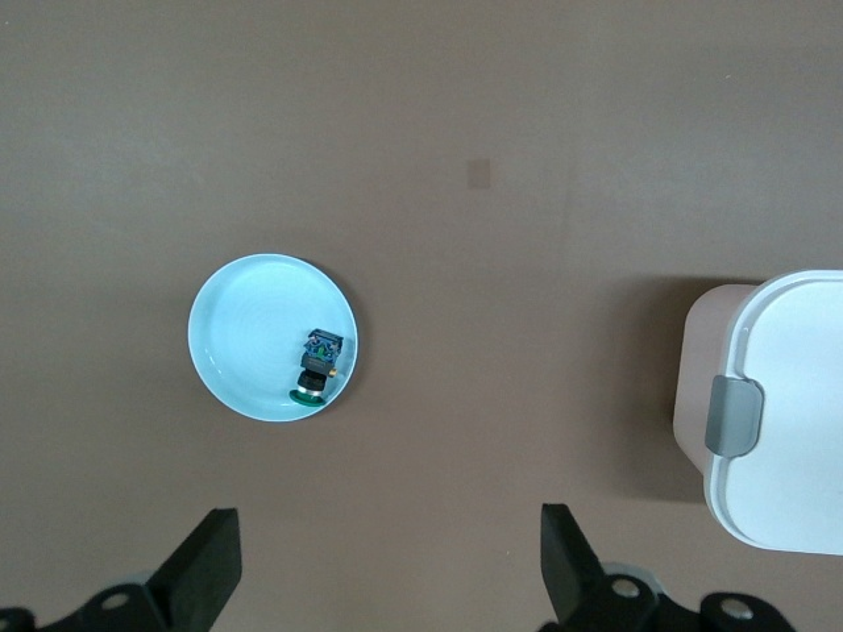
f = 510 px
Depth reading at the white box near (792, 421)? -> 0.404 meters
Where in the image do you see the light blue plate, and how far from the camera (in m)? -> (250, 328), 0.559 meters
